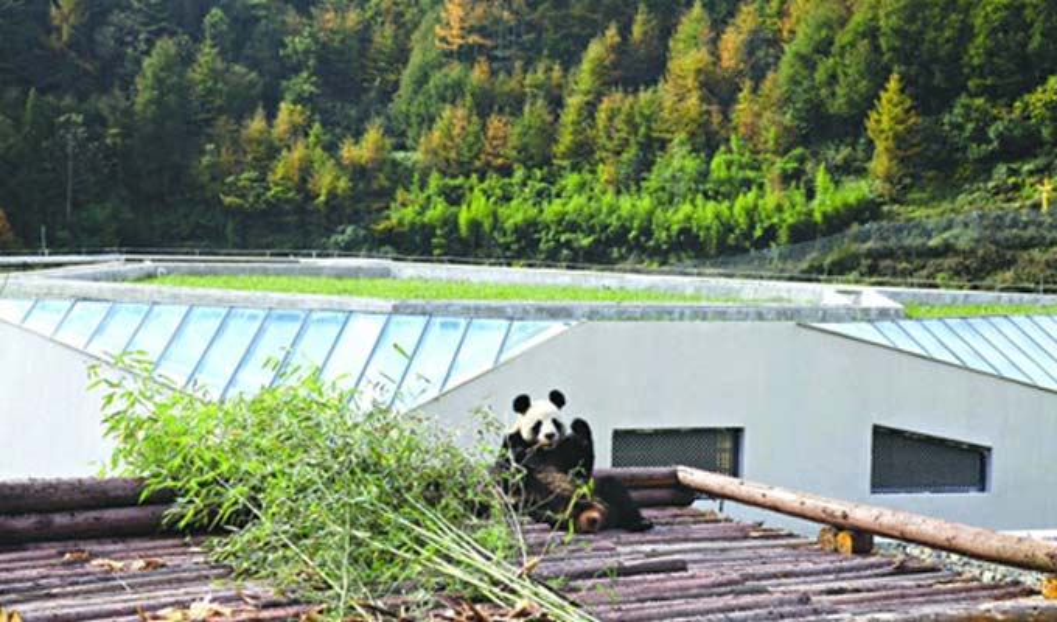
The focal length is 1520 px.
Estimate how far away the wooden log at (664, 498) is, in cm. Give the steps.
Endpoints: (633, 498), (696, 496)
Real size ≈ 36.2 cm
Apparent size = sqrt((696 - 633)^2 + (498 - 496)^2) = 63 px
Distance = focal length * real size / apparent size = 1520 * 36.2 / 63 = 873.4 cm
